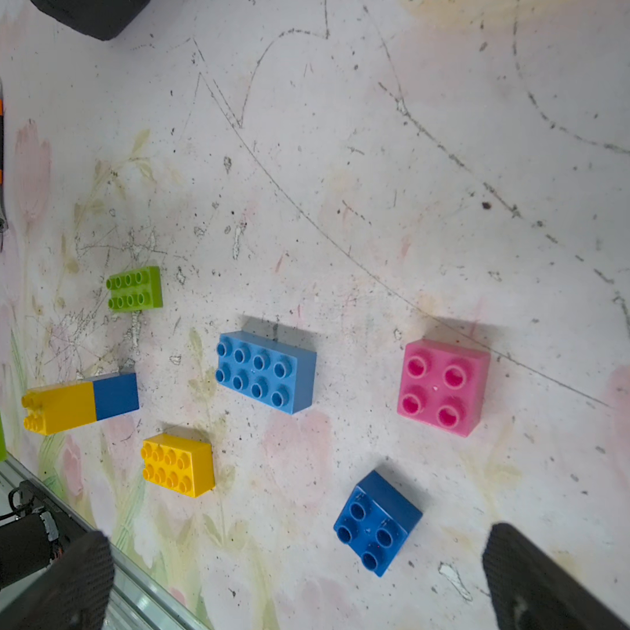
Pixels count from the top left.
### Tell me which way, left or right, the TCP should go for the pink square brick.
Right.

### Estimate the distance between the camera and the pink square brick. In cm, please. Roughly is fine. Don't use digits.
Sixteen centimetres.

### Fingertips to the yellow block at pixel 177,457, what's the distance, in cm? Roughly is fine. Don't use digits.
Twenty-two centimetres.

